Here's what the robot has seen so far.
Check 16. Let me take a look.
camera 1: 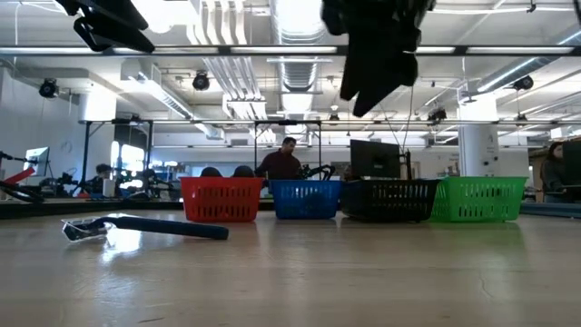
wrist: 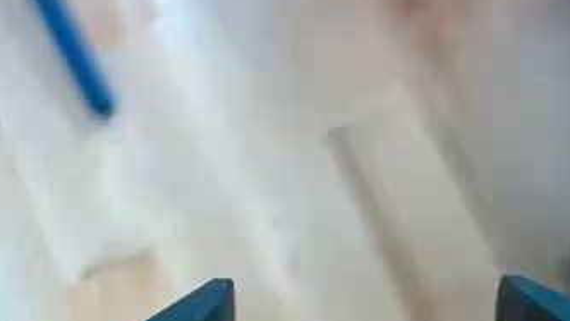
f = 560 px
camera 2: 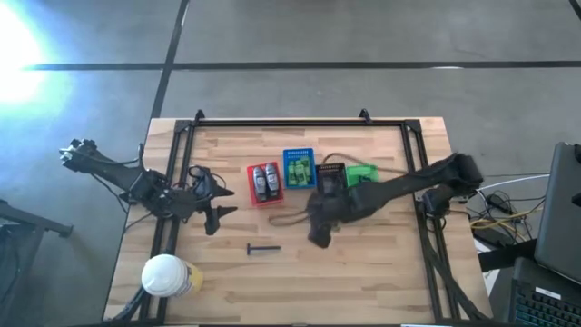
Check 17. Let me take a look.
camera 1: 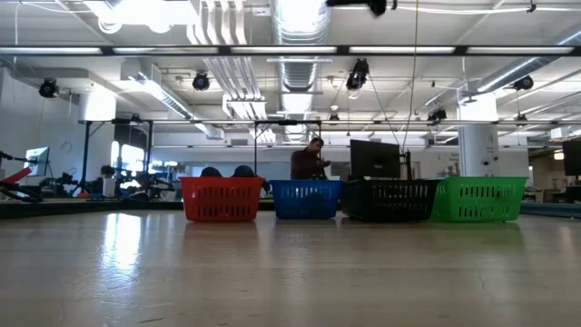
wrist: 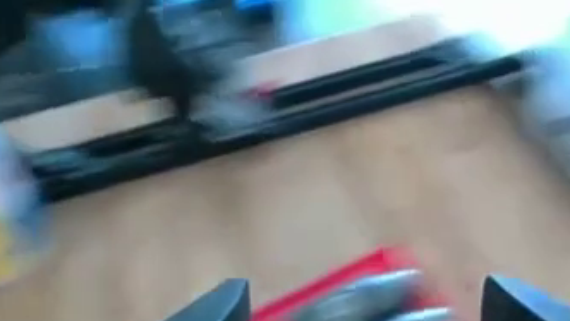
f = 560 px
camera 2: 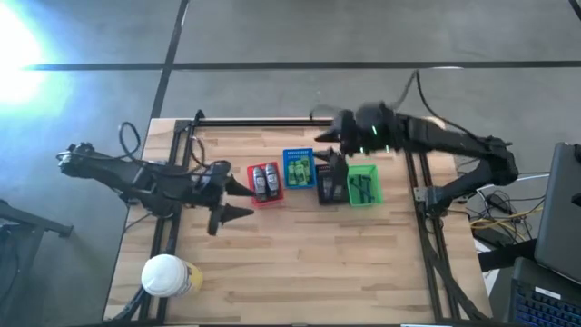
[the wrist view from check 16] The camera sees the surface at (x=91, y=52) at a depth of 26.6 cm.
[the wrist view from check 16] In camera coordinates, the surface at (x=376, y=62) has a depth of 24.8 cm.
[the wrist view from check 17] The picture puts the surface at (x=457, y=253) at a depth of 53.2 cm.
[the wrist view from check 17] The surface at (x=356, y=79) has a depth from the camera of 73.5 cm.
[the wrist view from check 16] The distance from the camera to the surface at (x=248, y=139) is 24.9 cm.
